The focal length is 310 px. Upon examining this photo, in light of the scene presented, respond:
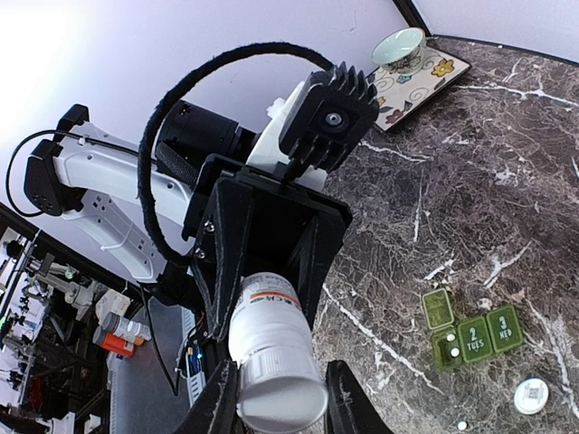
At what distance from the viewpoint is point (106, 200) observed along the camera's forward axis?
390mm

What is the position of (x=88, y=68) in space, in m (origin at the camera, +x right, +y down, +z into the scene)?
(-0.387, -0.300, 0.491)

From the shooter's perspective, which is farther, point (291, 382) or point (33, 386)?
point (33, 386)

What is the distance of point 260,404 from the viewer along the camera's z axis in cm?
8.0

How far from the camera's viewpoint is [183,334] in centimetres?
58.7

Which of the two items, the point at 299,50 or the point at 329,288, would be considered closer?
the point at 299,50

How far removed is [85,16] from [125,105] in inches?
8.34

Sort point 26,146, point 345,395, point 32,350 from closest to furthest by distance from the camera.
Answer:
point 345,395 < point 26,146 < point 32,350

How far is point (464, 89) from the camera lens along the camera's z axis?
0.422 m

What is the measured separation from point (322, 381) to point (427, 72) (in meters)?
0.586

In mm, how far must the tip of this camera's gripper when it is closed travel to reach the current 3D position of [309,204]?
103

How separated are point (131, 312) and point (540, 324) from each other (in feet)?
3.184

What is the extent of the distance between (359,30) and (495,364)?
681 millimetres

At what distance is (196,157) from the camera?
24.5cm

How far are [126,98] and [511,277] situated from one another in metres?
0.693

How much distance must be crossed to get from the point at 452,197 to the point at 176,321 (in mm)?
589

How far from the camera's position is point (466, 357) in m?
0.225

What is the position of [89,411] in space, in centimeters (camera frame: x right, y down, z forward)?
(-56.2, 56.9, 66.5)

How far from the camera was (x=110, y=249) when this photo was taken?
408mm

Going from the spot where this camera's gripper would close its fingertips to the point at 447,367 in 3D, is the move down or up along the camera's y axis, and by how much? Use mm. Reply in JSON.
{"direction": "down", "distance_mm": 88}

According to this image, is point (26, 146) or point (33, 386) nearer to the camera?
point (26, 146)

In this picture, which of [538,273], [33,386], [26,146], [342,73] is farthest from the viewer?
[33,386]

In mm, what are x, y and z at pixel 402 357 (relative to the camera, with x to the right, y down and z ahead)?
(129, 149, 291)

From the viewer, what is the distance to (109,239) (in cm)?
39.4

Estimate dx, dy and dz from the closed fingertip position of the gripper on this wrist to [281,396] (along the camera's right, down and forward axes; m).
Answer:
(0.000, 0.000, -0.013)

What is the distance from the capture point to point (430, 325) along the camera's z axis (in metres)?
0.270

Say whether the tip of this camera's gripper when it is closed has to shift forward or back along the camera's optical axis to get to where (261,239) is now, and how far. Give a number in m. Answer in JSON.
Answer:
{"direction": "forward", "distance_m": 0.092}
